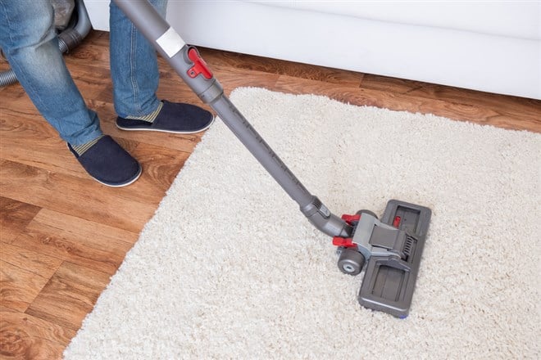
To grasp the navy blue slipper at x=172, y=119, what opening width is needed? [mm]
About 82 mm across.
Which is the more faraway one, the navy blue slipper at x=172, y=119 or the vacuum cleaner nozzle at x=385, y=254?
The navy blue slipper is more distant.
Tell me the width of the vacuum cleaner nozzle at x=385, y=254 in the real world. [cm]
I'd estimate 24.7 cm.
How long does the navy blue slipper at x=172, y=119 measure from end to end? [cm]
I'd say 26.2 cm.
